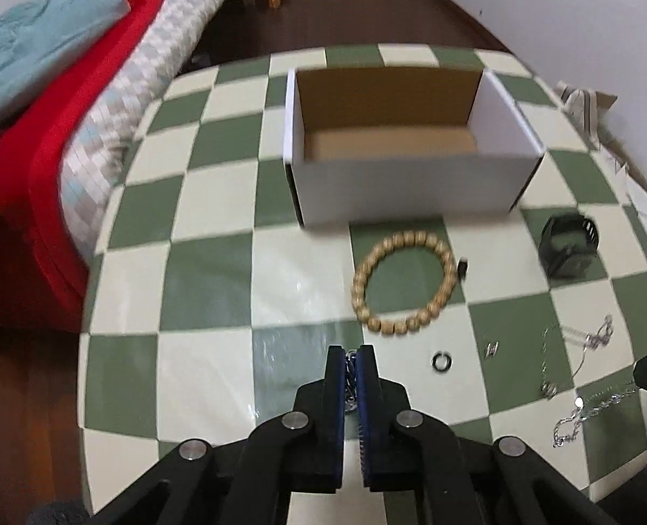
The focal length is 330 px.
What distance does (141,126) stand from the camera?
0.351 meters

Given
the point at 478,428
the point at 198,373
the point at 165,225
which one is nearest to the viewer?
the point at 478,428

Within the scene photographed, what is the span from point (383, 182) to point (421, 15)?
1.904 metres

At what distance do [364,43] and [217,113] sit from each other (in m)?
1.265

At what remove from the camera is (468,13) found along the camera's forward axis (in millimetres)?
1308

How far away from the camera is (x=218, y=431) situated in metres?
0.190

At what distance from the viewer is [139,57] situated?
45.3 cm

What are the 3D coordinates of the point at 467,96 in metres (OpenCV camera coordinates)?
(0.137, -0.163, 0.270)

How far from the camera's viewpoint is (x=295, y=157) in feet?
0.710

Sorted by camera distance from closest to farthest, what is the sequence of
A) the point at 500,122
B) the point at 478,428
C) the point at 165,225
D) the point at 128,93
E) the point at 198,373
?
1. the point at 478,428
2. the point at 198,373
3. the point at 500,122
4. the point at 165,225
5. the point at 128,93

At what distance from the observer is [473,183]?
8.49 inches

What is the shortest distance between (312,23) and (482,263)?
68.02 inches

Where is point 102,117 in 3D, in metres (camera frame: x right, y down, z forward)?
(-0.315, -0.204, 0.356)

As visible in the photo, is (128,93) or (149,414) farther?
(128,93)

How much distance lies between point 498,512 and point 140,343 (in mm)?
250

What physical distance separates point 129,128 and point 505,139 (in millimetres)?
472

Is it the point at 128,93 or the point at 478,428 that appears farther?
the point at 128,93

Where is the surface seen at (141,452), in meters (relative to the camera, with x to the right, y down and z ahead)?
(-0.135, 0.135, 0.182)

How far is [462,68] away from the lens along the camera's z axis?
9.60 inches

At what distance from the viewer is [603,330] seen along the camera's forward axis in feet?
0.631

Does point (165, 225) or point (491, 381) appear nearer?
point (491, 381)

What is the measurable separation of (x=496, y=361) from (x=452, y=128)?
23.3 centimetres

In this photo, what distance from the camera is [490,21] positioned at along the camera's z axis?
1145 mm
